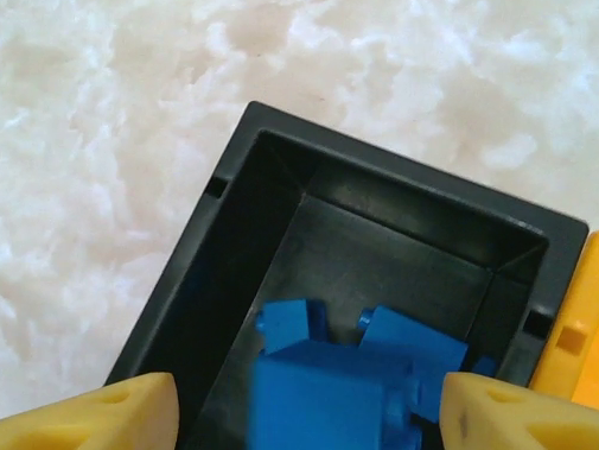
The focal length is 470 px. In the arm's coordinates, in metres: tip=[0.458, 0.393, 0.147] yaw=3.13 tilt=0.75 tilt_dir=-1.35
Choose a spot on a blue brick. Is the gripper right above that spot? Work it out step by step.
Blue brick: pixel (326, 429)
Spot straight below the gripper: (337, 382)
Offset right in the picture ~ -0.004 m
Offset up in the picture ~ -0.012 m
Picture right, in the arm's axes = (cos(yaw), sin(yaw)) = (cos(3.13), sin(3.13)) = (-1.000, 0.012)
Picture up, in the arm's axes = (-sin(yaw), cos(yaw)) = (-0.012, -1.000)
Move = offset right * picture right + offset up * picture up = -0.004 * (-1.000, 0.012) + (-0.012) * (-0.012, -1.000) = (0.004, 0.012) m
New position = tip + move = (0.458, 0.393) + (0.004, 0.012) = (0.462, 0.405) m
Distance to move = sqrt(0.004**2 + 0.012**2) = 0.013 m
Lined up (within 0.02 m)? 0.013 < 0.02, so yes
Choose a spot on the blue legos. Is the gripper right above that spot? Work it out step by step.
Blue legos: pixel (413, 346)
Spot straight below the gripper: (337, 382)
Offset right in the picture ~ 0.022 m
Offset up in the picture ~ 0.010 m
Picture right, in the arm's axes = (cos(yaw), sin(yaw)) = (cos(3.13), sin(3.13)) = (-1.000, 0.012)
Picture up, in the arm's axes = (-sin(yaw), cos(yaw)) = (-0.012, -1.000)
Move = offset right * picture right + offset up * picture up = 0.022 * (-1.000, 0.012) + 0.010 * (-0.012, -1.000) = (-0.022, -0.010) m
New position = tip + move = (0.458, 0.393) + (-0.022, -0.010) = (0.436, 0.383) m
Distance to move = sqrt((-0.022)**2 + (-0.010)**2) = 0.024 m
Lined up (within 0.02 m)? 0.024 >= 0.02, so no
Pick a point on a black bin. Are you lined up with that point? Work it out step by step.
Black bin: pixel (205, 245)
Spot straight below the gripper: (337, 382)
Offset right in the picture ~ -0.048 m
Offset up in the picture ~ 0.045 m
Picture right, in the arm's axes = (cos(yaw), sin(yaw)) = (cos(3.13), sin(3.13)) = (-1.000, 0.012)
Picture up, in the arm's axes = (-sin(yaw), cos(yaw)) = (-0.012, -1.000)
Move = offset right * picture right + offset up * picture up = -0.048 * (-1.000, 0.012) + 0.045 * (-0.012, -1.000) = (0.047, -0.046) m
New position = tip + move = (0.458, 0.393) + (0.047, -0.046) = (0.505, 0.347) m
Distance to move = sqrt(0.047**2 + (-0.046)**2) = 0.066 m
Lined up (within 0.02 m)? 0.066 >= 0.02, so no
